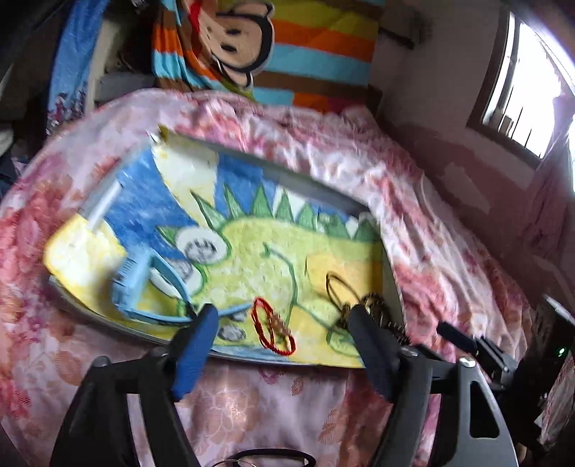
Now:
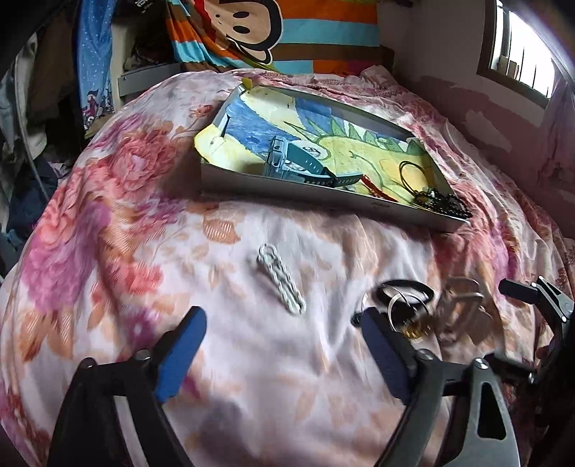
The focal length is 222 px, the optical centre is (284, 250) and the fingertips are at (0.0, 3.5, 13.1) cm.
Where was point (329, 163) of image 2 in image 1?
[221, 269]
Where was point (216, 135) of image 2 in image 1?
[81, 231]
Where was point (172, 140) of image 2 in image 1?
[64, 212]
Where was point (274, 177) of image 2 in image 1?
[112, 322]
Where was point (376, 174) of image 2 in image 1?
[290, 283]
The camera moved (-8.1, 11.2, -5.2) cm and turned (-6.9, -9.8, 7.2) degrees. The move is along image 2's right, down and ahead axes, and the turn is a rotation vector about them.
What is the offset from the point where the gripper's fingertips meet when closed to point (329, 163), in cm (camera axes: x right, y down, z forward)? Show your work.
Same point in image 1: (221, 269)
Lens distortion: too large to triangulate
Estimated depth: about 26.9 cm
Right of the camera: about 5.8 cm
Down from the camera: about -11.4 cm
Offset = (right, down, depth) - fingertips = (5.8, -11.4, 26.9) - (0.0, 3.5, 13.1) = (5.8, -14.9, 13.8) cm
Is that point where the fingertips would close? no
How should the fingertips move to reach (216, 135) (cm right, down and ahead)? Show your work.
Same point in image 1: (81, 231)
Lens distortion: too large to triangulate
Estimated depth: about 21.1 cm
Right of the camera: about -7.5 cm
Down from the camera: about -12.6 cm
Offset = (right, down, depth) - fingertips = (-7.5, -12.6, 21.1) - (0.0, 3.5, 13.1) = (-7.5, -16.1, 8.0) cm
Is that point where the fingertips would close? no
